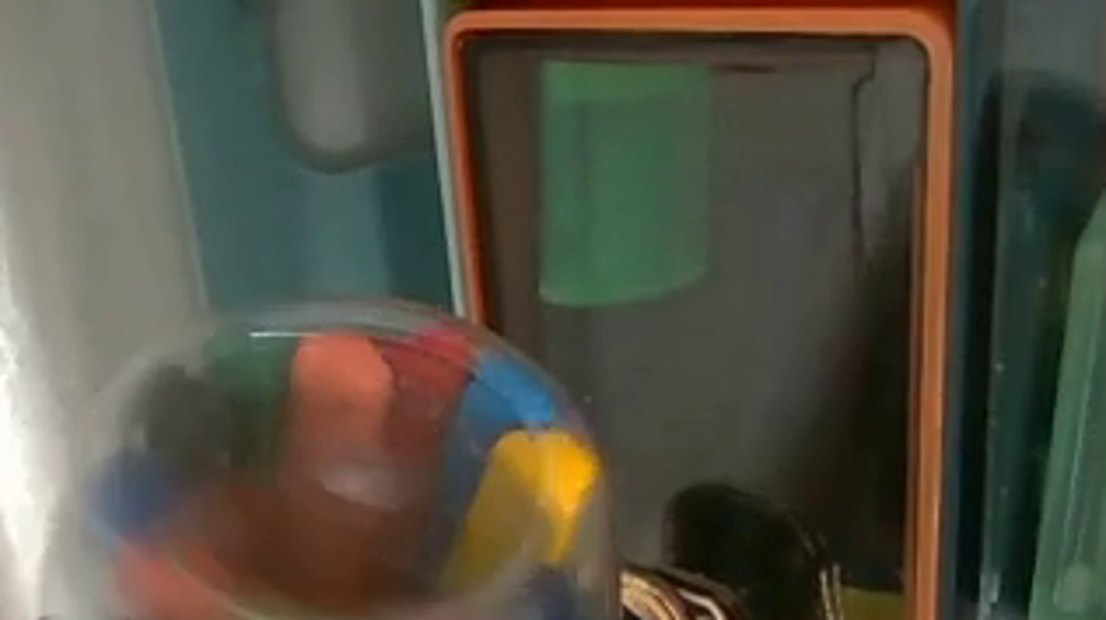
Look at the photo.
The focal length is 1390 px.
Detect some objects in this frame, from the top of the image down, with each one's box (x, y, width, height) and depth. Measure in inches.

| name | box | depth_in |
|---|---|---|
| green cup | [539, 60, 175, 248] | 6.2 |
| brown marker | [382, 326, 94, 266] | 5.4 |
| brown marker | [266, 333, 136, 283] | 5.1 |

